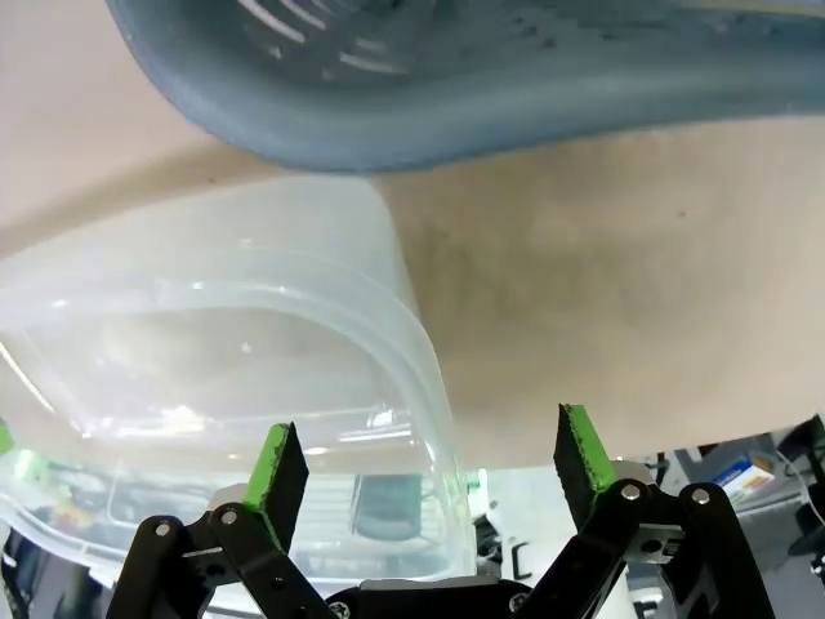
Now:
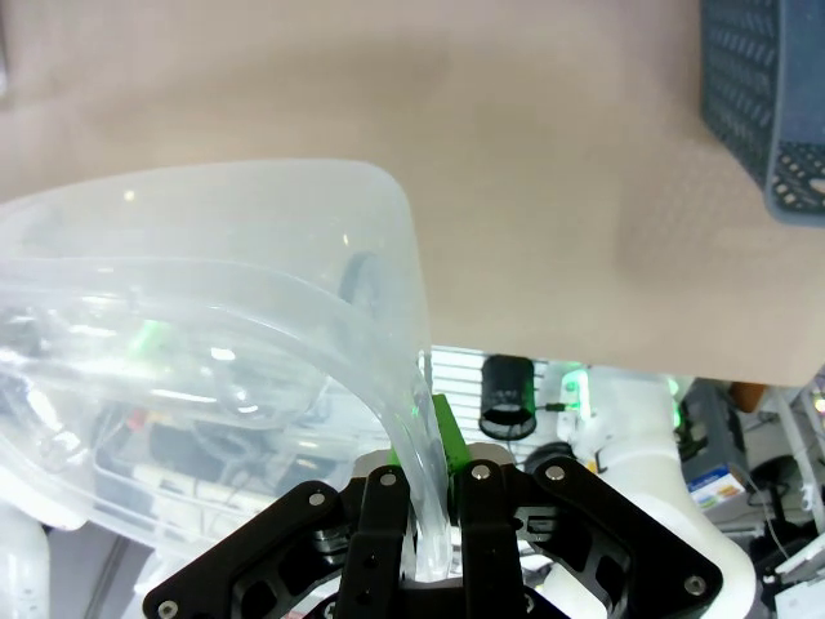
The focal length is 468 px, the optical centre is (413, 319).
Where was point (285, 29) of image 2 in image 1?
out of view
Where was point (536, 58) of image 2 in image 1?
[68, 55]
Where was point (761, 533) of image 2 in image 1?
[807, 499]
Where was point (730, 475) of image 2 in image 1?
[753, 466]
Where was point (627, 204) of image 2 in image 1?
[320, 231]
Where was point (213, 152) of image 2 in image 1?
out of view
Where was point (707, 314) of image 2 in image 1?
[591, 376]
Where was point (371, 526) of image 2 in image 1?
on the gripper
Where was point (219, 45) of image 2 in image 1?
out of view
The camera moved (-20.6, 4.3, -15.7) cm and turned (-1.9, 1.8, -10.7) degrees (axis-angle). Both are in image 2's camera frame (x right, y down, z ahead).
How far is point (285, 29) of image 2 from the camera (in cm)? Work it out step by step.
Same point in image 1: out of view, so can't triangulate
Depth ≈ 28.4 cm
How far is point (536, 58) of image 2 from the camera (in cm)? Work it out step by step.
Same point in image 1: (68, 55)
Lens distortion: too large to triangulate
Depth ≈ 27.8 cm
